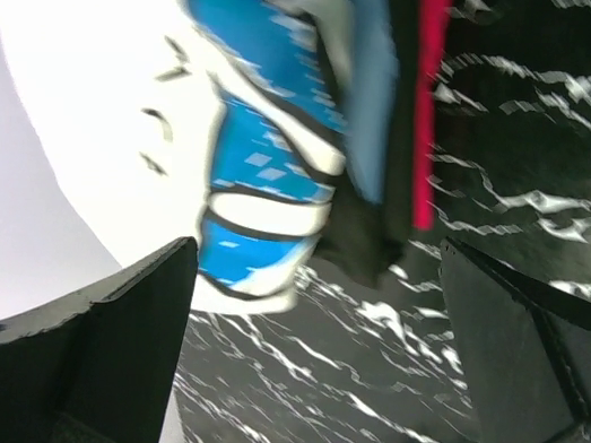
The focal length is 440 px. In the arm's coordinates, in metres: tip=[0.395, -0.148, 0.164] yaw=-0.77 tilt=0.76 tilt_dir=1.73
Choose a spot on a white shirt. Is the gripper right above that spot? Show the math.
White shirt: pixel (79, 40)
Where the gripper would land: (479, 133)
Gap right in the image ~ -0.162 m
Gap up in the image ~ 0.057 m
Image right, in the arm's axes = (cos(yaw), sin(yaw)) = (cos(-0.77), sin(-0.77)) = (0.718, -0.696)
Image up, in the arm's axes = (-sin(yaw), cos(yaw)) = (0.696, 0.718)
Move = gap right * image right + gap up * image up = -0.162 * (0.718, -0.696) + 0.057 * (0.696, 0.718) = (-0.077, 0.154) m
New position = tip + move = (0.395, -0.148) + (-0.077, 0.154) = (0.318, 0.006) m
Length of the move = sqrt((-0.077)**2 + 0.154**2) = 0.172 m
Lined up (within 0.02 m)? 0.172 >= 0.02, so no
